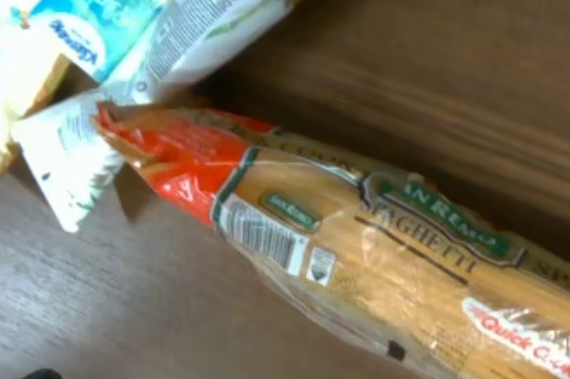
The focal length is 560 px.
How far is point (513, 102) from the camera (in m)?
0.268
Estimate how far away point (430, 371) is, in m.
0.233
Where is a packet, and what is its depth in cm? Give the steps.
Location: (433, 288)
Opposite edges: (425, 374), (505, 232)
Size in the image = √((505 - 425)² + (374 - 232)²) = 163 px
Physical size ≈ 6.9 cm
Depth = focal length × physical size / size in the image = 560 × 6.9 / 163 = 23.7 cm
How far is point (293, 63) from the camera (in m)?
0.307
